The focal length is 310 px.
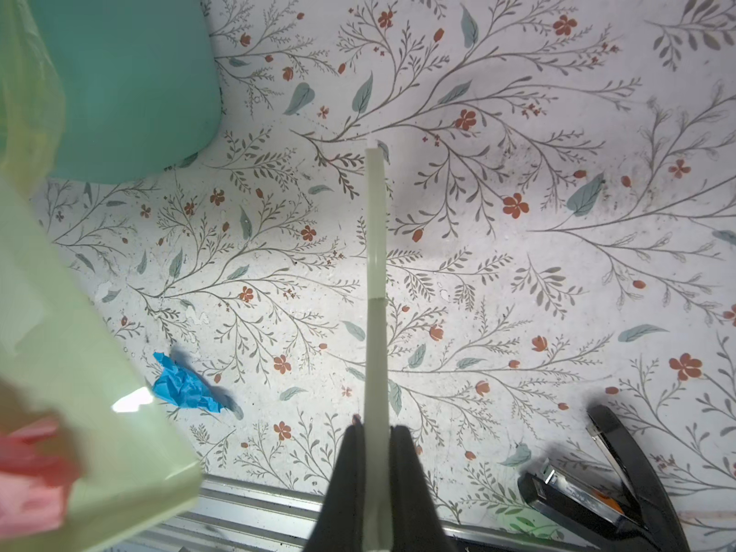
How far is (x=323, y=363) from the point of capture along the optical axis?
0.298 meters

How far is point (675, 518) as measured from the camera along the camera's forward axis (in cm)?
20.3

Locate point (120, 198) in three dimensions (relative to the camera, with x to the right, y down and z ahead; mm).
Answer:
(-273, -81, 351)

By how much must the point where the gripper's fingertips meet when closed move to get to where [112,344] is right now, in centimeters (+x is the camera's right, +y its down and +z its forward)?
(-9.2, -2.6, 1.7)

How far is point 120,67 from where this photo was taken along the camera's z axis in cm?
20.6

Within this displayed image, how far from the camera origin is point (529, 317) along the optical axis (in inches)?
9.57

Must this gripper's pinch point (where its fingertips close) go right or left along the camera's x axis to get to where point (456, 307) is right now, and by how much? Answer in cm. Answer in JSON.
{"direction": "right", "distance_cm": 7.2}

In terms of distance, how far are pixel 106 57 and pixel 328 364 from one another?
262mm

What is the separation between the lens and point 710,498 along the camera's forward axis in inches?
8.61

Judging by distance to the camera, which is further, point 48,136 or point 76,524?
point 48,136

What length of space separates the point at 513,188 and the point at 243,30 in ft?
0.933

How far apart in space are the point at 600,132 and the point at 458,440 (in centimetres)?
25.5

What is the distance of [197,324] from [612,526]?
0.392 metres

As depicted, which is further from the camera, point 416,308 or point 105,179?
point 105,179

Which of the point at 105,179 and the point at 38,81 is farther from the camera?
the point at 105,179

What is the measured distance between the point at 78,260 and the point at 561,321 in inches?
20.14

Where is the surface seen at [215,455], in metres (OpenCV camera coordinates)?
(-0.163, 0.180, 0.342)

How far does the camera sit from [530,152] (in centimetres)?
23.4

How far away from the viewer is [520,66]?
231mm

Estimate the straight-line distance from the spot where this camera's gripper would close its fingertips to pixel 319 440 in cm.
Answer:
23.8

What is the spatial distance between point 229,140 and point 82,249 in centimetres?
22.8

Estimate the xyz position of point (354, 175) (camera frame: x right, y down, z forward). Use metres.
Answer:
(-0.011, -0.084, 0.274)

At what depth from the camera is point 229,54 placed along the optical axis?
0.299 m

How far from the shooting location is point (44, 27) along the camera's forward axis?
166 mm

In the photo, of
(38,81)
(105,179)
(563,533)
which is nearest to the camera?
(38,81)

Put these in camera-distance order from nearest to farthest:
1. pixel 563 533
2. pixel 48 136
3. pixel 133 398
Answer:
1. pixel 133 398
2. pixel 48 136
3. pixel 563 533

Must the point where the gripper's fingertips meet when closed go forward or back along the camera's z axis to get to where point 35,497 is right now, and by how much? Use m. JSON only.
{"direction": "forward", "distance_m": 0.024}
